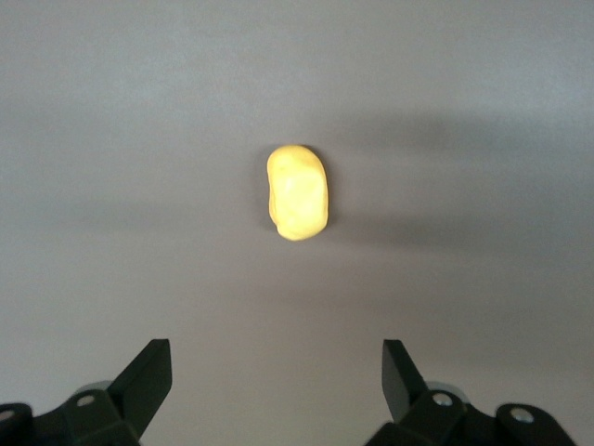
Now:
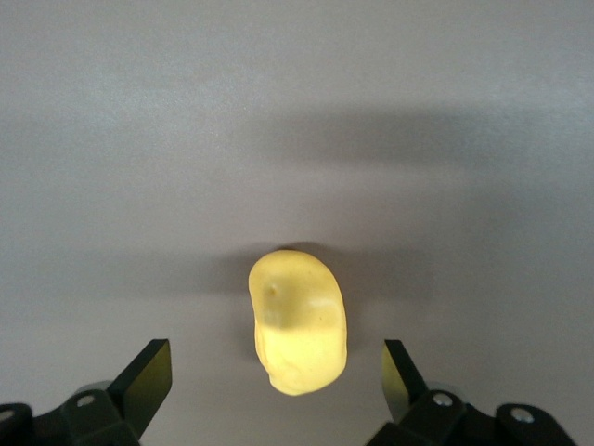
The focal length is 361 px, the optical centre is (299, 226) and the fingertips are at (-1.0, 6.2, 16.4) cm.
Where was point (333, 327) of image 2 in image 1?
[319, 192]
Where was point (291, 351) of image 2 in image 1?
[292, 204]
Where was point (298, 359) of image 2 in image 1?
[296, 209]
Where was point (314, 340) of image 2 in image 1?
[307, 199]
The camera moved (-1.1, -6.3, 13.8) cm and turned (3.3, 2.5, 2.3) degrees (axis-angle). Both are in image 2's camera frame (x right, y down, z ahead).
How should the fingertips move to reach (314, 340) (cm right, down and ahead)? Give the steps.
Same point in image 1: (307, 199)
Lens distortion: small
Corrected for the turn = (307, 199) rotated by (-3.3, -2.5, -2.3) degrees = (291, 220)
Disparity in y = 220 − 340 = -120 px
Pixels from centre = 220 − 226 = -6 px
Depth = (focal length × move down − pixels from centre × move ahead) ÷ disparity = (361 × (-6.3) − (-6) × 13.8) ÷ (-120) = (-2274.3 − (-82.8)) ÷ (-120) = -2191.5 ÷ (-120) = 18.3 cm
Right of the camera = (x − centre x) × depth ÷ focal length = (314 − 299) × 18.3 ÷ 361 = 0.8 cm
Down from the camera = (y − centre y) × depth ÷ focal length = (340 − 226) × 18.3 ÷ 361 = 5.8 cm
Offset = (right, down, depth) − fingertips = (0.8, 5.8, 18.3) − (-1.0, 6.2, 16.4) = (1.8, -0.4, 1.9) cm
Would closing now pinch that exact spot? no
